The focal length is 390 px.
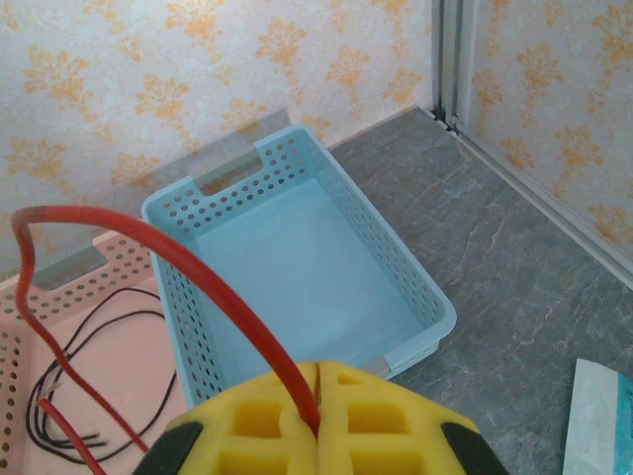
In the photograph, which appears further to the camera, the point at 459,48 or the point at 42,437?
the point at 459,48

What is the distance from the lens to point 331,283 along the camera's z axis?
1.354 feet

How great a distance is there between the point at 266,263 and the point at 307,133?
157mm

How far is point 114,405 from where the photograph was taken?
1.263ft

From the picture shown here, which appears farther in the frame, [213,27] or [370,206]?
[213,27]

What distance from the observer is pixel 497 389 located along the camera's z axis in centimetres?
32.2

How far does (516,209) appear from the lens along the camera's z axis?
418 millimetres

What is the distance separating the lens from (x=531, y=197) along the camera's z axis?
486mm

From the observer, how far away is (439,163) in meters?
0.481

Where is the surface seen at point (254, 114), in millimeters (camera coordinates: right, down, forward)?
(-80, -145, 466)

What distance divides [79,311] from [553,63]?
59.5 centimetres

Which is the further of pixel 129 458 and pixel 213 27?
pixel 213 27

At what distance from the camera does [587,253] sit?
14.65 inches

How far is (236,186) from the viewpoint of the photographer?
46.8 centimetres

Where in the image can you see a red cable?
(199, 275)

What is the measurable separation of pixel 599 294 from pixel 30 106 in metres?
0.559

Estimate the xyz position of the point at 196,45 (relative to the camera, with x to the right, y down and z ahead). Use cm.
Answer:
(-12.5, -19.1, 38.8)

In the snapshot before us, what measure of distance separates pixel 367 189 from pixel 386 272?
4.93 inches
